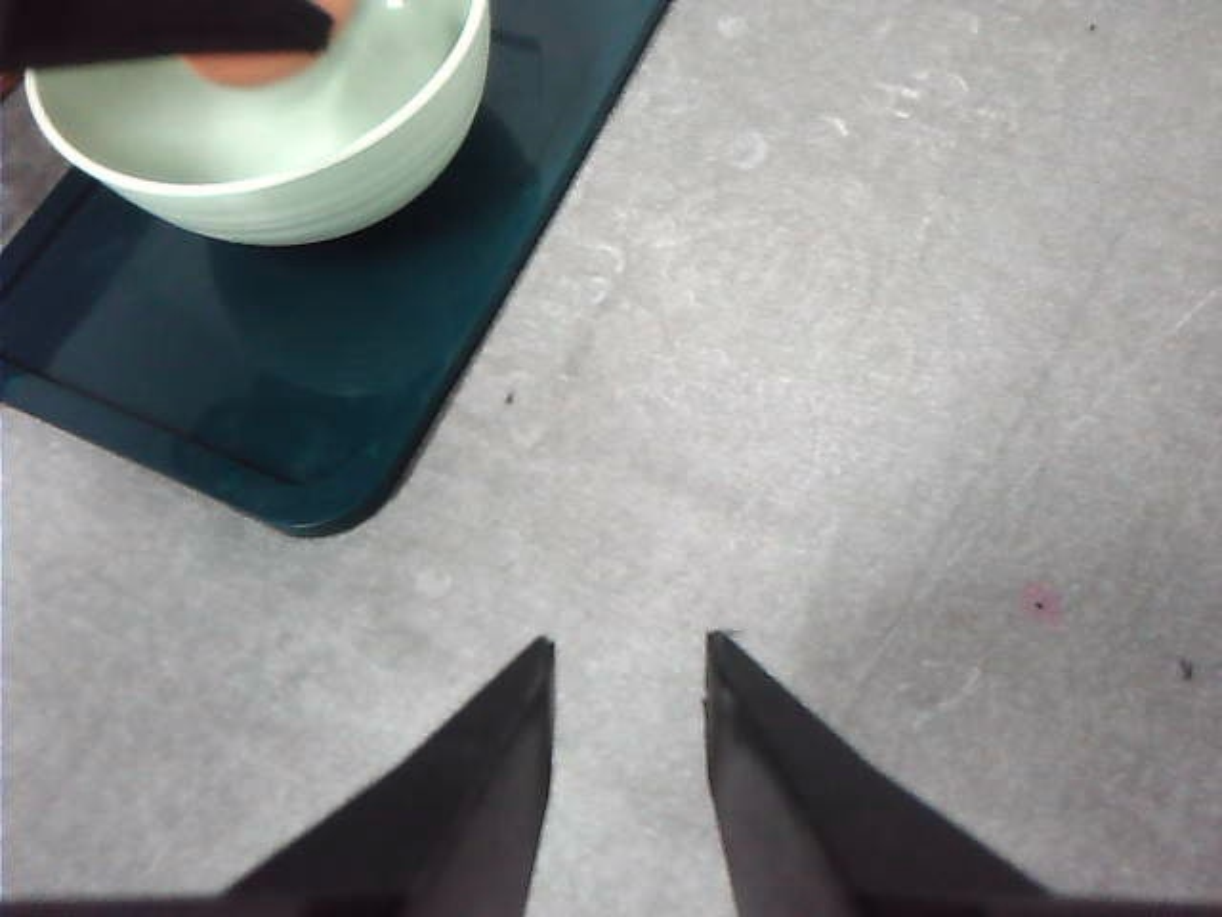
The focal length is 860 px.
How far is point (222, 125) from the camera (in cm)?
28.6
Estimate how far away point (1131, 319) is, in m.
0.26
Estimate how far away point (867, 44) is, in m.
0.30
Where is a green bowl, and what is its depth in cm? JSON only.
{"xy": [146, 113], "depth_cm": 26.7}
